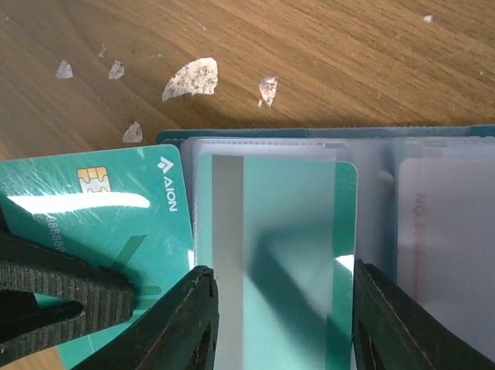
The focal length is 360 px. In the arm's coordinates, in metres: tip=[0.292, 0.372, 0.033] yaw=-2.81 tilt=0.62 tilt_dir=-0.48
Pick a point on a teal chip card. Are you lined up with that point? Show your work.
Teal chip card: at (98, 206)
Going straight down, the gripper lands at: (291, 279)
Error right in the picture ≈ -0.057 m
Error up in the picture ≈ 0.020 m
Picture right, in the arm's axes = (cos(yaw), sin(yaw)) = (cos(-2.81), sin(-2.81)) = (-0.946, -0.326)
Picture up, in the arm's axes = (-sin(yaw), cos(yaw)) = (0.326, -0.946)
Move = error right × picture right + error up × picture up = -0.057 × (-0.946, -0.326) + 0.020 × (0.326, -0.946) = (0.060, 0.000) m
Goal = tip + move = (0.292, 0.372) + (0.060, 0.000) = (0.352, 0.372) m
Distance to move = √(0.060² + 0.000²) = 0.060 m
Lined up (within 0.02 m)? 0.060 ≥ 0.02, so no
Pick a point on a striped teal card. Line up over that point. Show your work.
Striped teal card: at (281, 216)
Going straight down, the gripper lands at: (291, 279)
Error right in the picture ≈ -0.002 m
Error up in the picture ≈ 0.018 m
Picture right, in the arm's axes = (cos(yaw), sin(yaw)) = (cos(-2.81), sin(-2.81)) = (-0.946, -0.326)
Picture up, in the arm's axes = (-sin(yaw), cos(yaw)) = (0.326, -0.946)
Move = error right × picture right + error up × picture up = -0.002 × (-0.946, -0.326) + 0.018 × (0.326, -0.946) = (0.008, -0.016) m
Goal = tip + move = (0.292, 0.372) + (0.008, -0.016) = (0.300, 0.356) m
Distance to move = √(0.008² + (-0.016)²) = 0.018 m
Lined up to begin with (within 0.02 m)? 0.018 < 0.02, so yes
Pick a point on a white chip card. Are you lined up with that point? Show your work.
White chip card: at (482, 251)
Going straight down, the gripper lands at: (291, 279)
Error right in the picture ≈ 0.047 m
Error up in the picture ≈ 0.013 m
Picture right, in the arm's axes = (cos(yaw), sin(yaw)) = (cos(-2.81), sin(-2.81)) = (-0.946, -0.326)
Picture up, in the arm's axes = (-sin(yaw), cos(yaw)) = (0.326, -0.946)
Move = error right × picture right + error up × picture up = 0.047 × (-0.946, -0.326) + 0.013 × (0.326, -0.946) = (-0.040, -0.028) m
Goal = tip + move = (0.292, 0.372) + (-0.040, -0.028) = (0.252, 0.344) m
Distance to move = √((-0.040)² + (-0.028)²) = 0.049 m
Lined up (within 0.02 m)? 0.049 ≥ 0.02, so no
